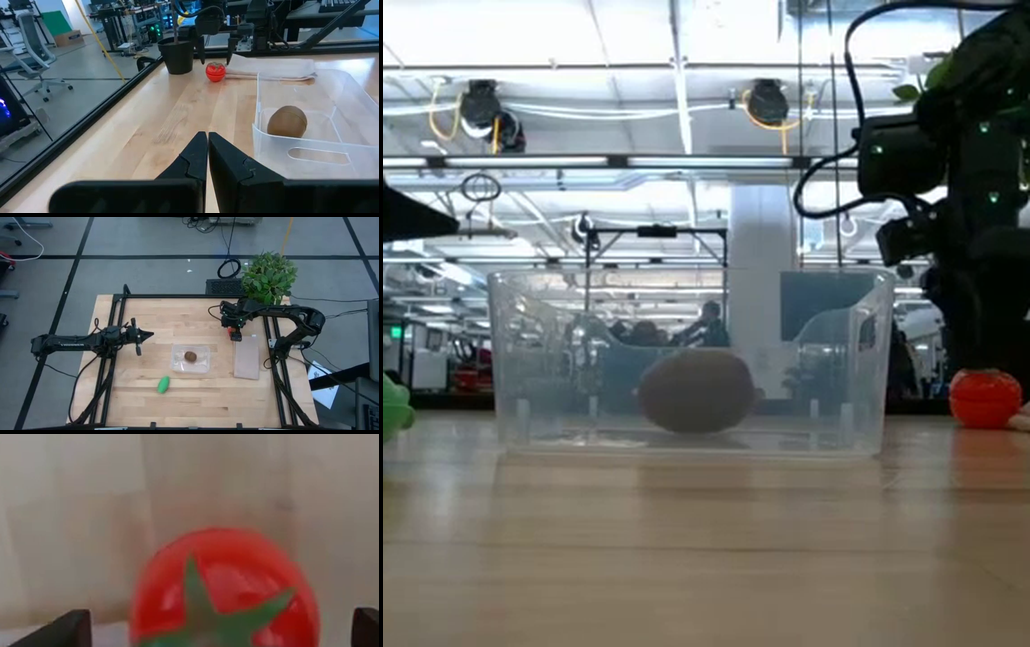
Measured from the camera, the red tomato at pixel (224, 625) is 12 centimetres away.
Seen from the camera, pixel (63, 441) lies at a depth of 14 centimetres.
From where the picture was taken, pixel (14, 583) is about 15 centimetres away.
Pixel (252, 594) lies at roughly 11 centimetres from the camera.
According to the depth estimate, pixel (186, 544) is 12 centimetres from the camera.
